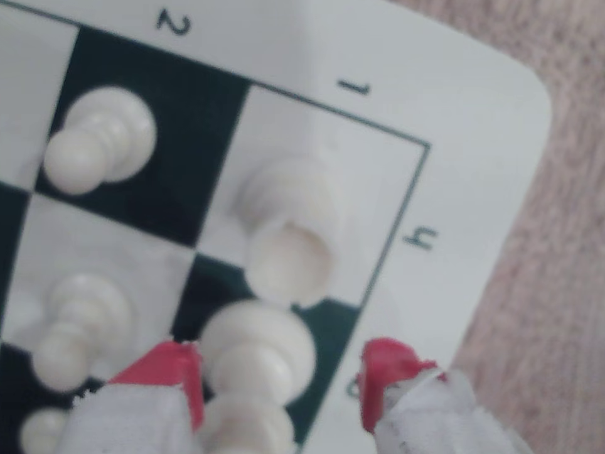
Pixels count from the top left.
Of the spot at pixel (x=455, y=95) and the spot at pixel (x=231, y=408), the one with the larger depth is the spot at pixel (x=455, y=95).
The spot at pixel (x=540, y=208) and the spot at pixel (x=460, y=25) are 4 cm apart.
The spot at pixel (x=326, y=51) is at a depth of 15 cm.
